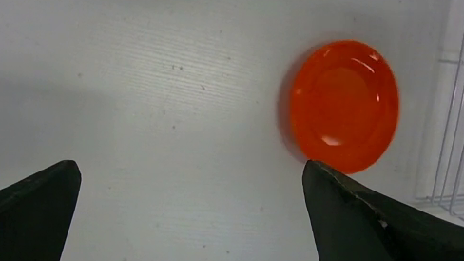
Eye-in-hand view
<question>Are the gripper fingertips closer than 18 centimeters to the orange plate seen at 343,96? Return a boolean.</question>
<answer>false</answer>
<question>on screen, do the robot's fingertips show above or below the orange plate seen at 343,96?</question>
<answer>below</answer>
